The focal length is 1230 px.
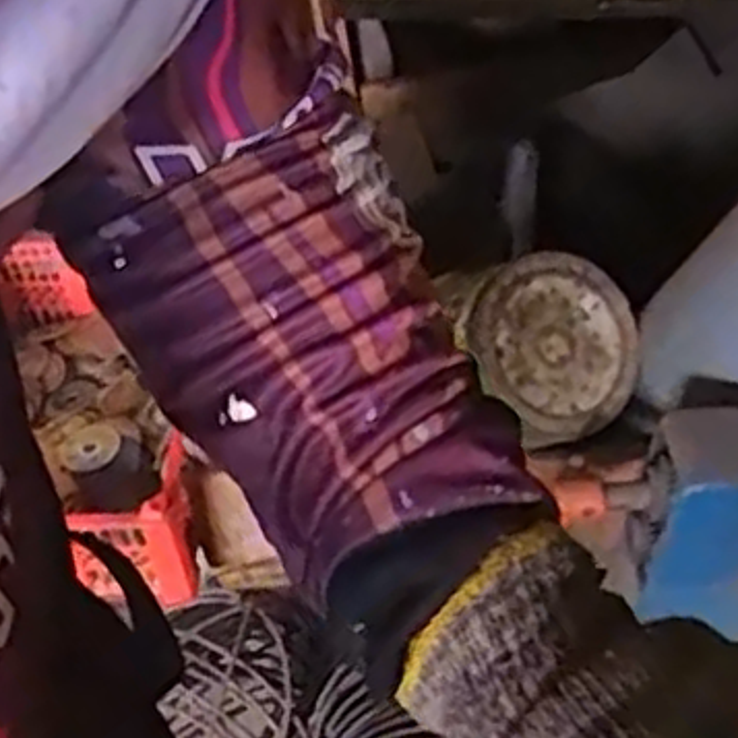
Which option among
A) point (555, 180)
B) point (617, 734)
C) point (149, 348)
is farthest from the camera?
point (555, 180)

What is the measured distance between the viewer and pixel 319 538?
0.345 metres

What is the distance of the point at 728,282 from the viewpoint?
3.346 feet

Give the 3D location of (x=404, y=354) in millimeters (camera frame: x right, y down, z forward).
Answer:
(10, -4, 348)

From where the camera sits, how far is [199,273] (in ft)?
1.157

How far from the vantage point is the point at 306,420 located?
0.340 meters

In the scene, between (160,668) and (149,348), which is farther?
(160,668)

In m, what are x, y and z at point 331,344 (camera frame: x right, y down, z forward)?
(-0.010, -0.007, 0.343)

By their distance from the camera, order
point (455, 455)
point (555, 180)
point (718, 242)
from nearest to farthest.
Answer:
point (455, 455), point (718, 242), point (555, 180)

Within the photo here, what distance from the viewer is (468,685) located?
313 mm

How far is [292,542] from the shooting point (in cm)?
36.7

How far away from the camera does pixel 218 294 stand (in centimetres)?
35.1

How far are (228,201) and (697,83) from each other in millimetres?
1263

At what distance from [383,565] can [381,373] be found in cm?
5.5

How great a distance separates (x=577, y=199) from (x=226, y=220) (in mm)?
1268

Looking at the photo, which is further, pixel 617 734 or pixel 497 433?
pixel 497 433

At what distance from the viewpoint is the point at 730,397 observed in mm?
1065

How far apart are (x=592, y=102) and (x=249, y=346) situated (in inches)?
51.25

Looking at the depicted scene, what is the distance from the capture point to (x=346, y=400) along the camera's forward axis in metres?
0.340

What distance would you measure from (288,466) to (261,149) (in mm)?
92

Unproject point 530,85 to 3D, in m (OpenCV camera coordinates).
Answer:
(0.213, -0.372, 1.643)

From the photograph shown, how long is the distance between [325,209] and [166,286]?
0.052m

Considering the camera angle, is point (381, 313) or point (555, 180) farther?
point (555, 180)
